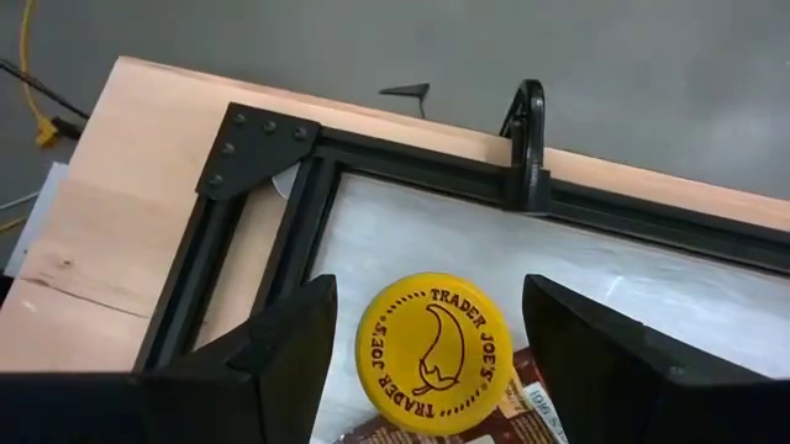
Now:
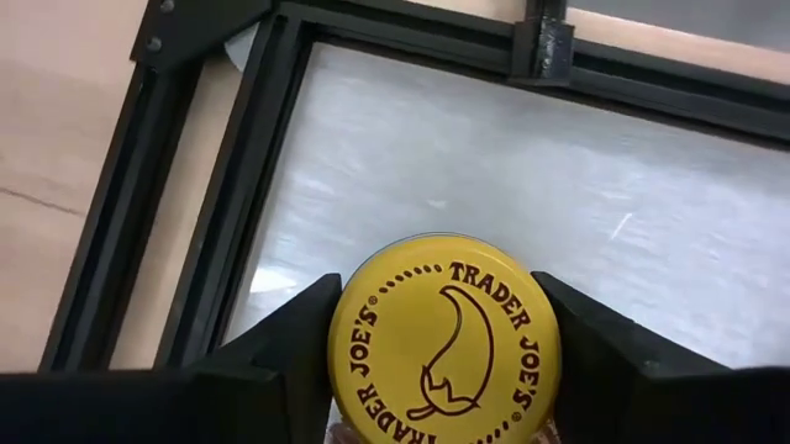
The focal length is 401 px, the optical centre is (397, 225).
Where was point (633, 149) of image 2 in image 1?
[604, 262]
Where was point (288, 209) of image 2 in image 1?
hidden
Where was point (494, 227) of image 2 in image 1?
hidden
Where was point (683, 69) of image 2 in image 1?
[637, 201]
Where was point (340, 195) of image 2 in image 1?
[364, 300]
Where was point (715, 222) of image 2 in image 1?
[675, 322]
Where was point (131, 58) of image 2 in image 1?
[195, 190]
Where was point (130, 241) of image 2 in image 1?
[184, 340]
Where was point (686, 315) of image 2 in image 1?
hidden
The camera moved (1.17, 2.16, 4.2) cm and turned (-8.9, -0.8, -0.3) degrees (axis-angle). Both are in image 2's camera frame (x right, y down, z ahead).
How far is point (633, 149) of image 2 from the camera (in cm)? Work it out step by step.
Match in image 1: (604, 262)
Lens distortion: small
Without the rotation = (604, 262) rotated by (8.9, 0.8, 0.3) degrees = (611, 201)
Shift in y = 201 - 149 = 52 px
Pixels from centre = 201 - 225 = -24 px
Depth = (focal length × move down - pixels from centre × move ahead) / shift = (401 × 2.16 - (-24) × 4.2) / 52 = (866.16 - (-100.8)) / 52 = 966.96 / 52 = 18.6 cm
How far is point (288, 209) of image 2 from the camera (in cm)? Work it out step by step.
Match in image 1: hidden, so can't triangulate
Depth by eye ≈ 19.9 cm
